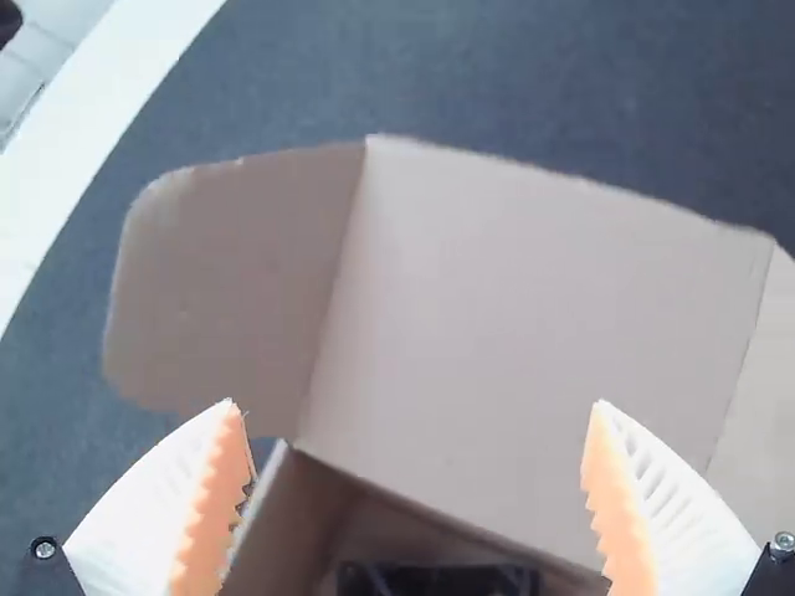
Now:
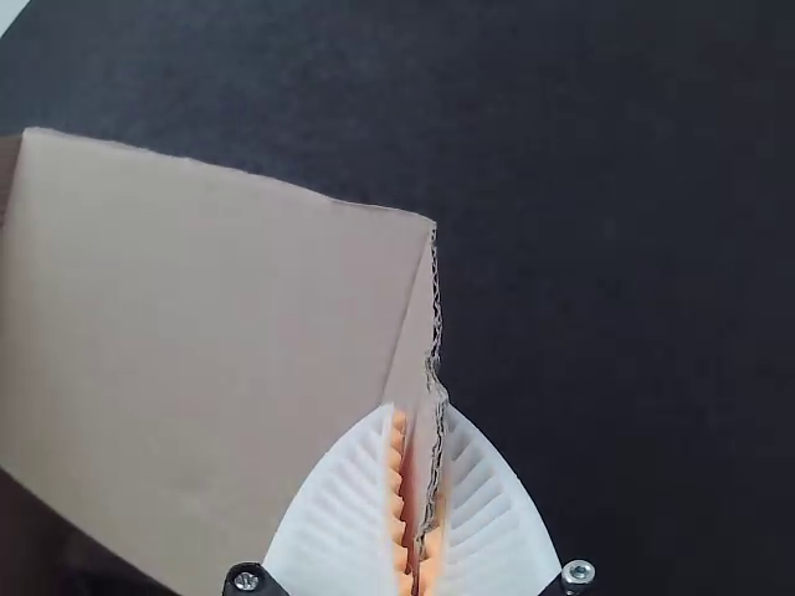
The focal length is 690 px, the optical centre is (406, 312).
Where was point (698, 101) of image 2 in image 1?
out of view
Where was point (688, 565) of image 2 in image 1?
out of view
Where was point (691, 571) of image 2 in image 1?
out of view
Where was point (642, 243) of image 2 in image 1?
out of view
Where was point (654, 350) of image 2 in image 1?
out of view
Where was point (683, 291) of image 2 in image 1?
out of view
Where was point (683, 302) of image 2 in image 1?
out of view
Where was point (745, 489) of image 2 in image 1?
out of view
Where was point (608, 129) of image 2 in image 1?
out of view
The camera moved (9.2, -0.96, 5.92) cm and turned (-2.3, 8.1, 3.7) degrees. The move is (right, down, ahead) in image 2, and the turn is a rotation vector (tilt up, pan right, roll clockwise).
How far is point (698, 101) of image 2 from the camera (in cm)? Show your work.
Match in image 1: out of view, so can't triangulate
Estimated depth ≈ 33.4 cm
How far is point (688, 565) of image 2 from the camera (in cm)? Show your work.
Match in image 1: out of view, so can't triangulate
Estimated depth ≈ 24.2 cm
